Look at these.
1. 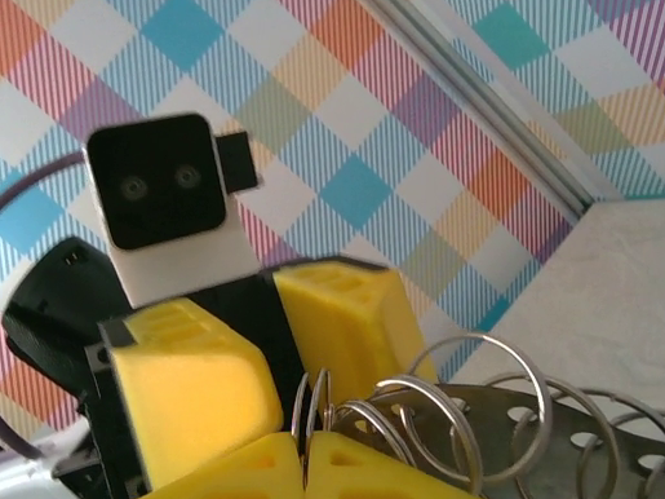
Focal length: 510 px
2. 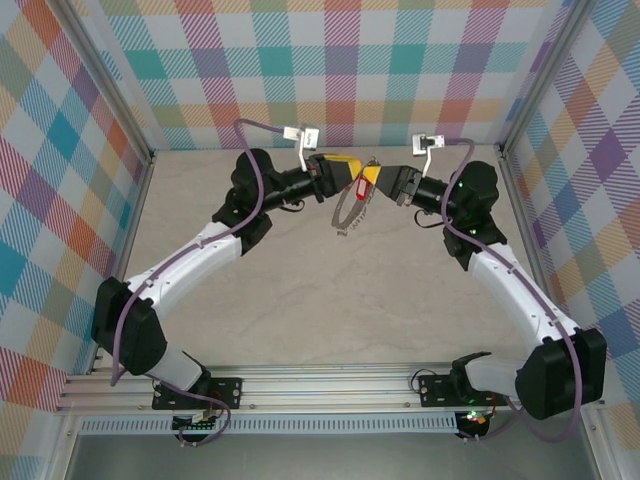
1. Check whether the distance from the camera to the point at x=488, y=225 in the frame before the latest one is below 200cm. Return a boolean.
true
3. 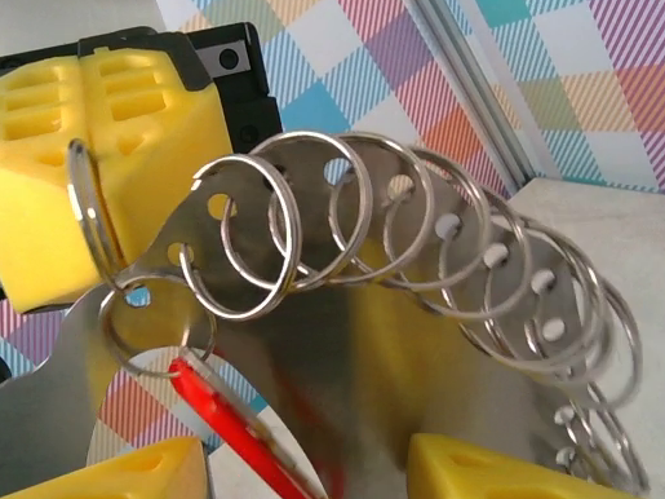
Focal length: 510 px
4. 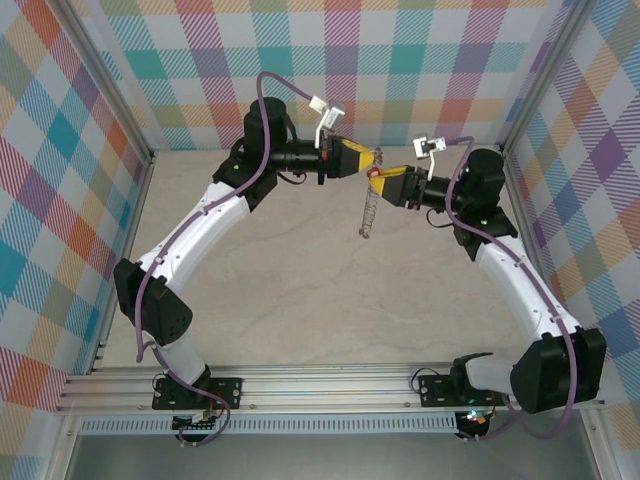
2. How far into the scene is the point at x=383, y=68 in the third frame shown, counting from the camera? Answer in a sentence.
The photo places the point at x=383, y=68 in the third frame shown at a depth of 80.9cm.
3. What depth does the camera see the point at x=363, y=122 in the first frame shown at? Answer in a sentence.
Looking through the camera, the point at x=363, y=122 in the first frame shown is about 80.3cm away.
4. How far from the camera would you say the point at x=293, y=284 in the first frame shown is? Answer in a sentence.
From the lens, the point at x=293, y=284 in the first frame shown is about 15.1cm away.
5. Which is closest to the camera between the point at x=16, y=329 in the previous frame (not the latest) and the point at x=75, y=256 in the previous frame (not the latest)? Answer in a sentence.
Between the point at x=16, y=329 in the previous frame (not the latest) and the point at x=75, y=256 in the previous frame (not the latest), the lens is nearest to the point at x=75, y=256 in the previous frame (not the latest).
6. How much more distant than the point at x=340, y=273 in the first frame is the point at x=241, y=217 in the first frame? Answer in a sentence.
The camera's distance to the point at x=241, y=217 in the first frame is greater than its distance to the point at x=340, y=273 in the first frame by 61.2cm.
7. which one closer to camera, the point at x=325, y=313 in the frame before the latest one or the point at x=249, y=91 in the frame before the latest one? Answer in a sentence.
Of the point at x=325, y=313 in the frame before the latest one and the point at x=249, y=91 in the frame before the latest one, the lower depth value goes to the point at x=325, y=313 in the frame before the latest one.
